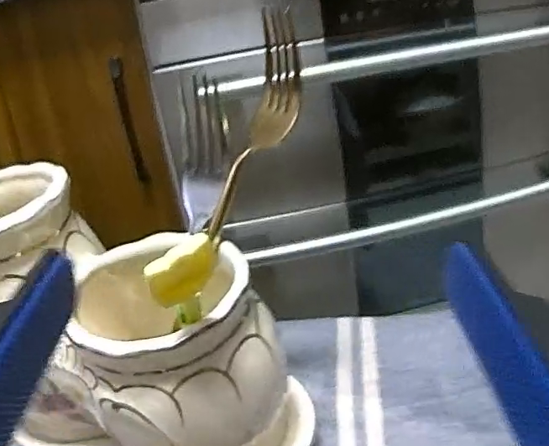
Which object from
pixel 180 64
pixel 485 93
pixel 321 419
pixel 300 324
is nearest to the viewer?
pixel 321 419

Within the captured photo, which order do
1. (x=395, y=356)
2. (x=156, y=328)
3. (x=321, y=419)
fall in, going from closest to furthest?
(x=156, y=328) → (x=321, y=419) → (x=395, y=356)

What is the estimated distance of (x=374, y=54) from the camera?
0.533 metres

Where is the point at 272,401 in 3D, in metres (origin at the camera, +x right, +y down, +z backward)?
(-0.001, 0.078, -0.214)

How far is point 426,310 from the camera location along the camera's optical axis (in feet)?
2.485

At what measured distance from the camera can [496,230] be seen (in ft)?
2.307

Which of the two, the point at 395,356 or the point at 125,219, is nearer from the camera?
the point at 395,356

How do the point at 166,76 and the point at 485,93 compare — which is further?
the point at 485,93

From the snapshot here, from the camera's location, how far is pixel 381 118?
604mm

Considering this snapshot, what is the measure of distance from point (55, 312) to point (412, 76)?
55.8 centimetres

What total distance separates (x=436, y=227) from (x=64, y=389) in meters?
0.526

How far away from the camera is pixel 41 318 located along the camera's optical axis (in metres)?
0.093

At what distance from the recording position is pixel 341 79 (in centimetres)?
53.8

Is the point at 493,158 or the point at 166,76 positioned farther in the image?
the point at 493,158

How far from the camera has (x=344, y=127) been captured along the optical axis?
1.987 ft

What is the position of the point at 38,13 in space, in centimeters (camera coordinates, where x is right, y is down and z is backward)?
(-26.8, -22.5, -50.3)

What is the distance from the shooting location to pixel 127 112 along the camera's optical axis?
1.835 ft

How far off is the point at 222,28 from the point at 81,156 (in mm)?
229

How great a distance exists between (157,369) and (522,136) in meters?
0.613

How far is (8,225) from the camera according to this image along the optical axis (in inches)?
7.64

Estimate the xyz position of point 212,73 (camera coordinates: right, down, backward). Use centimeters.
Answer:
(-6.9, -16.6, -55.8)

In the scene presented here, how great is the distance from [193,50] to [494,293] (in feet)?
1.679

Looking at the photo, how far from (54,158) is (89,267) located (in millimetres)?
418
